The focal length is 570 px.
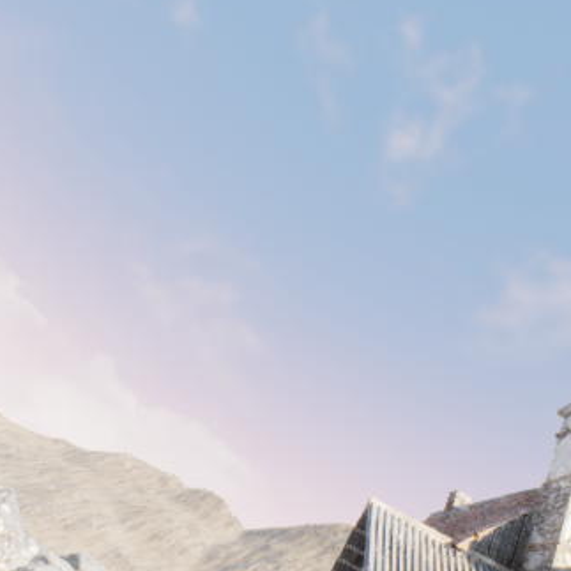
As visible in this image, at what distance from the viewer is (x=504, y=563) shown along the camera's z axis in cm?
1323

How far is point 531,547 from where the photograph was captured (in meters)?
12.9

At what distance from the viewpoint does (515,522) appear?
1384cm

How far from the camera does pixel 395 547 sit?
1206cm

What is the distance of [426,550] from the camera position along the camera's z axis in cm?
1245

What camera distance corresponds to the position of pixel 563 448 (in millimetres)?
14380

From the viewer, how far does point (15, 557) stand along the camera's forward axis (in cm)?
3216

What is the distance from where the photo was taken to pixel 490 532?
43.3 ft

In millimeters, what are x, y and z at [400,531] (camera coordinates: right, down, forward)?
(2691, 5816, 12599)

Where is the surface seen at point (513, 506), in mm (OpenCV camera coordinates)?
(6107, 6032, 14776)

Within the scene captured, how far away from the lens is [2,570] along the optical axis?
3112cm
